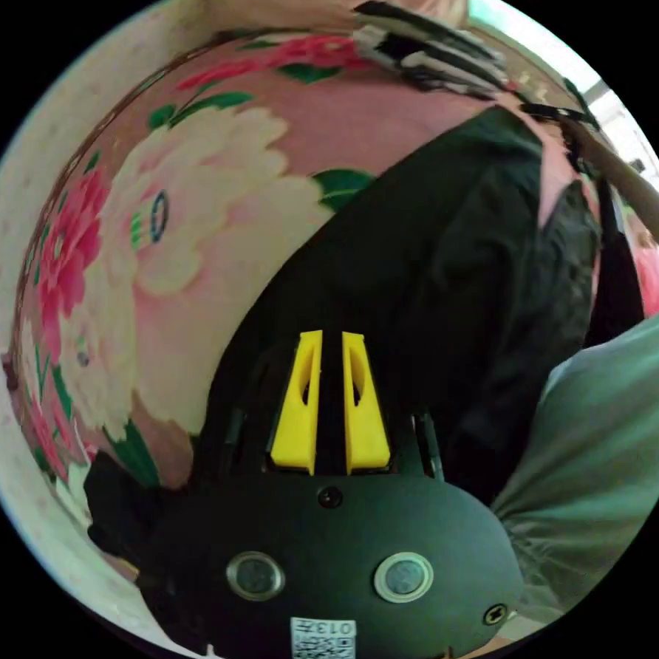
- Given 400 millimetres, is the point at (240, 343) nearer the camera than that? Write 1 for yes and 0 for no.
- 1
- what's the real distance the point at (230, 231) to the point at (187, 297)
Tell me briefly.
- Approximately 109 millimetres.
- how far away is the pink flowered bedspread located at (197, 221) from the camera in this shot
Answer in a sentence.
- The pink flowered bedspread located at (197, 221) sits about 252 millimetres away.
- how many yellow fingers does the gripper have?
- two yellow fingers
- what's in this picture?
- a gripper is over some black fabric lying on a pink floral bed cover, with someone's grey-clothed leg or arm off to the right.
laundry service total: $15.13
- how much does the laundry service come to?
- it comes to $15.13.
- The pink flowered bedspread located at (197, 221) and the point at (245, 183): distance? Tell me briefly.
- Straight line: 91 millimetres.
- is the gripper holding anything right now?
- no, there's nothing held between its fingers.
